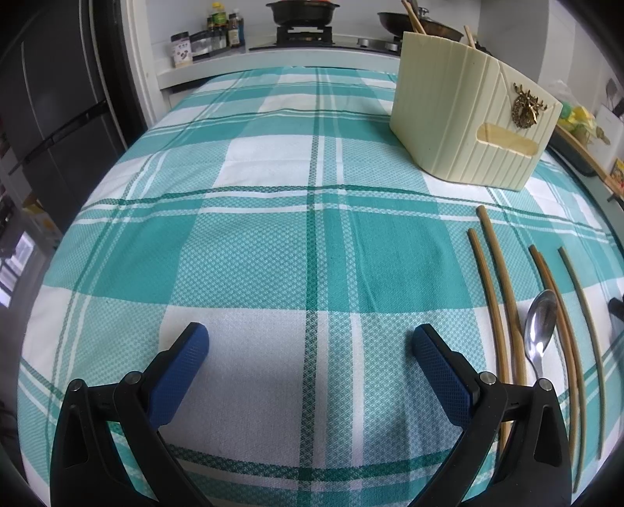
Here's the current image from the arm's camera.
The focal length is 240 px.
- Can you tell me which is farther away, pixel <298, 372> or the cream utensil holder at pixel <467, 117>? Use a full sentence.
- Comparing pixel <298, 372> with the cream utensil holder at pixel <467, 117>, the object at greater depth is the cream utensil holder at pixel <467, 117>.
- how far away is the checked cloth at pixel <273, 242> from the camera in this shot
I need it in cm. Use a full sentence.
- Seen from the camera, the checked cloth at pixel <273, 242> lies at a depth of 14.0 cm.
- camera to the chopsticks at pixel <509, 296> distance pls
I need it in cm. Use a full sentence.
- In camera coordinates, the chopsticks at pixel <509, 296> has a depth of 11.4 cm.
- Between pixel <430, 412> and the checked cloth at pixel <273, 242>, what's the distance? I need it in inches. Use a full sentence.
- The distance separating pixel <430, 412> and the checked cloth at pixel <273, 242> is roughly 4.9 in.
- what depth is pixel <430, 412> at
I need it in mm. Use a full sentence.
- From the viewpoint of this photo, pixel <430, 412> is 85 mm away.
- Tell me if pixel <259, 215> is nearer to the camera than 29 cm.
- yes
